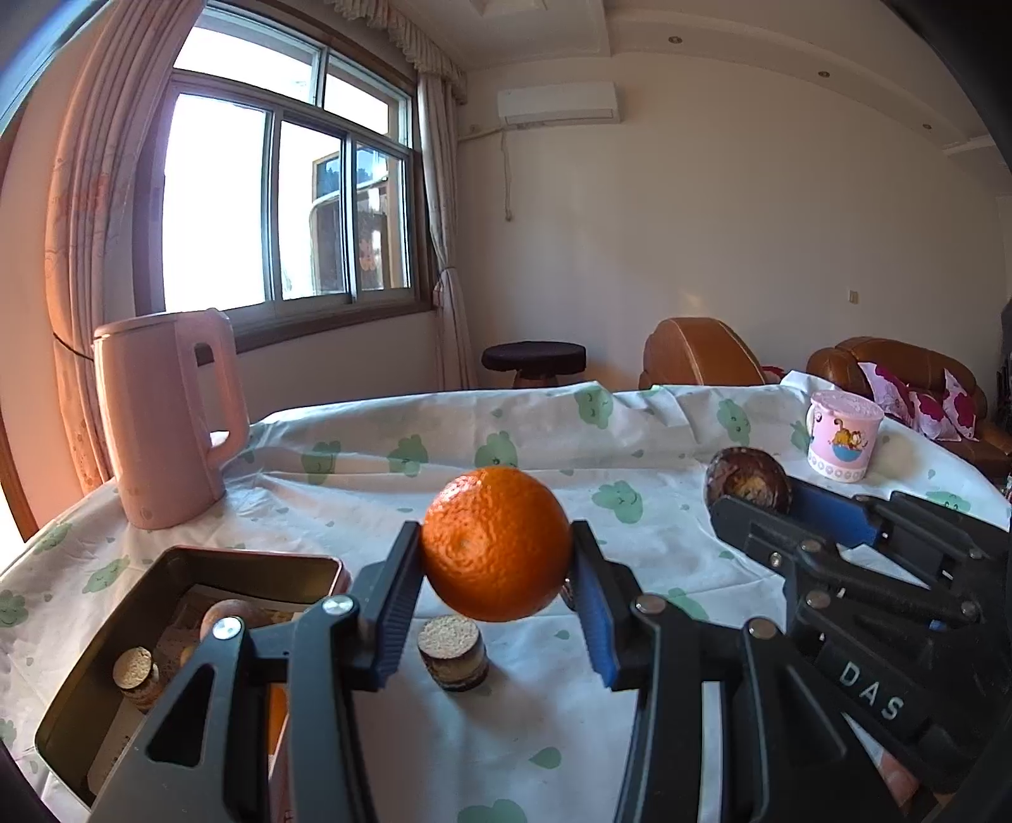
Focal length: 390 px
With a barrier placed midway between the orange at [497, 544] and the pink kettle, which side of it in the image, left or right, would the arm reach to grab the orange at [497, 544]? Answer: right
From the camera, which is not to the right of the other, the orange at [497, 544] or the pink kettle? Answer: the pink kettle
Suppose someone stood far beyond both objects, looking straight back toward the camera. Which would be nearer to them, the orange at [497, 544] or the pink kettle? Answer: the pink kettle
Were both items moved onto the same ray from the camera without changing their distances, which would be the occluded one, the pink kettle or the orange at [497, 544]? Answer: the pink kettle
